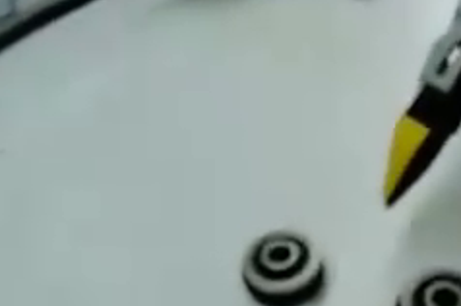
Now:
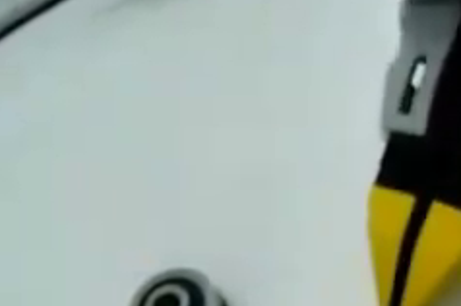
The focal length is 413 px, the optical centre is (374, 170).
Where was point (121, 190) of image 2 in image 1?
[209, 171]
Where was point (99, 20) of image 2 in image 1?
[151, 18]
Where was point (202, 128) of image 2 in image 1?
[278, 126]
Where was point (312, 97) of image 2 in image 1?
[371, 108]
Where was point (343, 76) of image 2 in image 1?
[395, 93]
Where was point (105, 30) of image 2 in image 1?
[160, 28]
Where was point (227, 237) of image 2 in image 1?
[312, 211]
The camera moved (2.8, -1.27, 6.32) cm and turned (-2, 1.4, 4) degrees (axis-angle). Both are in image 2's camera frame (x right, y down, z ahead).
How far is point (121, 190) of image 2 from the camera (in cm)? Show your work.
Match in image 1: (209, 171)
Lens distortion: too large to triangulate
Depth by eye ≈ 22.1 cm
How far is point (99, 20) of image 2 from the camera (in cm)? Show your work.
Match in image 1: (151, 18)
Lens distortion: too large to triangulate
Depth by eye ≈ 57.2 cm
